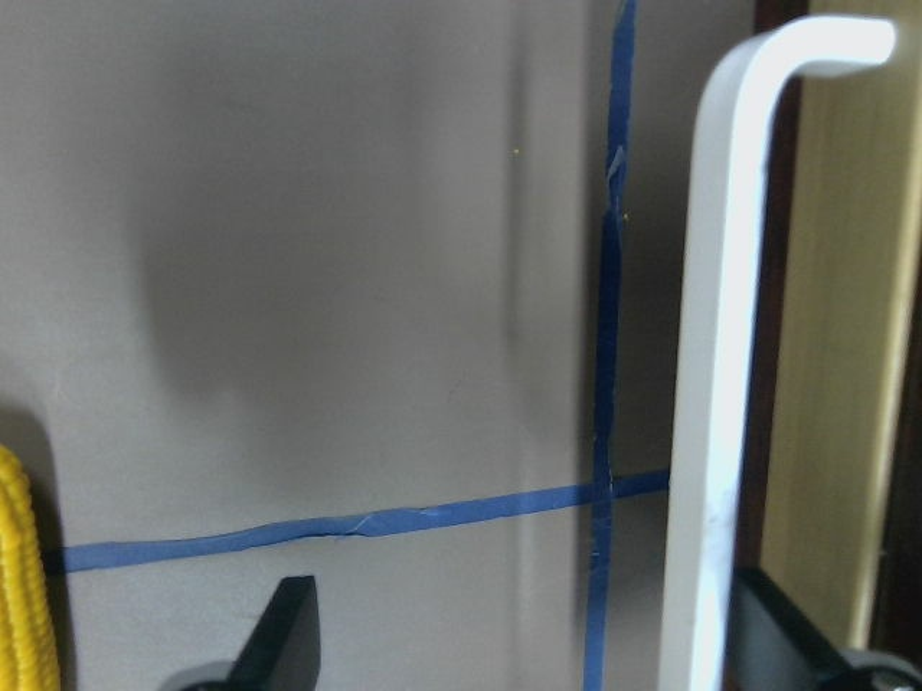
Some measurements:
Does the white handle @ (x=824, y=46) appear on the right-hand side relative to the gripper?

yes

